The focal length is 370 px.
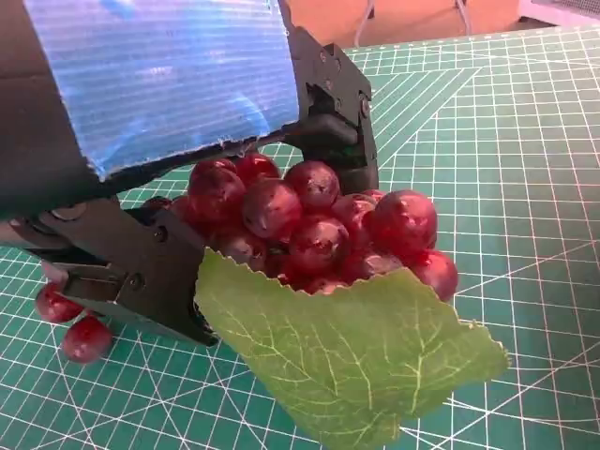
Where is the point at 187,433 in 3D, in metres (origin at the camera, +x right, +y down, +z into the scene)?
(-0.039, 0.071, 0.126)

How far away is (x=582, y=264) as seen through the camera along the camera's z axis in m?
0.14

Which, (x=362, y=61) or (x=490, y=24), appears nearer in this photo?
(x=362, y=61)

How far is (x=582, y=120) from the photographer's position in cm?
18.3

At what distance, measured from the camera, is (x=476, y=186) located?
0.17 meters

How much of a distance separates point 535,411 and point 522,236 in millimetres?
67

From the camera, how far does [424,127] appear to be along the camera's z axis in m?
0.20

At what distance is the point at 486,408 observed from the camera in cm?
11.2

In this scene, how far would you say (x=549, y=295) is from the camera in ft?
0.43

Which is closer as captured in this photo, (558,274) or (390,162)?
(558,274)

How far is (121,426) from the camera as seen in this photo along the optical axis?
132 mm

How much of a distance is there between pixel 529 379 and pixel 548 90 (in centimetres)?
16.7

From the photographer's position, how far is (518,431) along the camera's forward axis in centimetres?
10.6

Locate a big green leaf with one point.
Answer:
[347,356]

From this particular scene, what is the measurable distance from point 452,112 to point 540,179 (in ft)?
0.21

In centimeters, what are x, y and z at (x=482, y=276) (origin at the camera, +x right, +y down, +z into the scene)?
(7.0, 1.9, 14.0)

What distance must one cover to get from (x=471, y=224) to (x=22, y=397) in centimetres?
20.0

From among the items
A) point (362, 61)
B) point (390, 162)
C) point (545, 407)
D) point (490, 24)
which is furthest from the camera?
point (490, 24)
